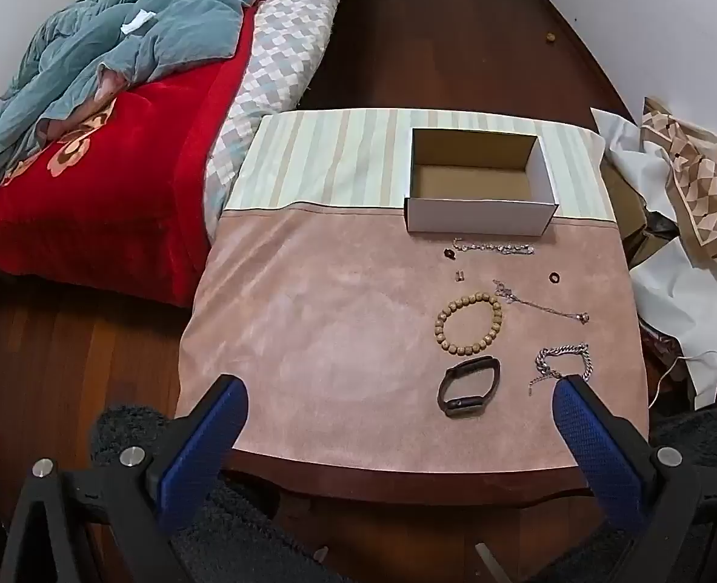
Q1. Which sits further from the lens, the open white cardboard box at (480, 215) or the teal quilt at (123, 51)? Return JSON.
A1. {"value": "teal quilt"}

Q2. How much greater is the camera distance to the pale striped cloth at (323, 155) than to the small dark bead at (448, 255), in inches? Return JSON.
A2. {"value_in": 3.7}

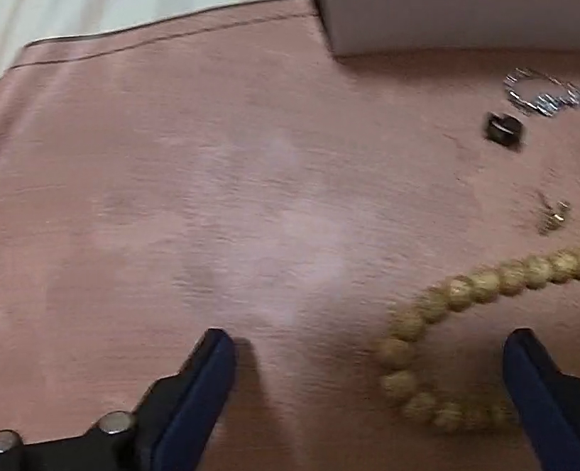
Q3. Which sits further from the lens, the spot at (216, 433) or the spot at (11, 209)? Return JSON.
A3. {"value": "spot at (11, 209)"}

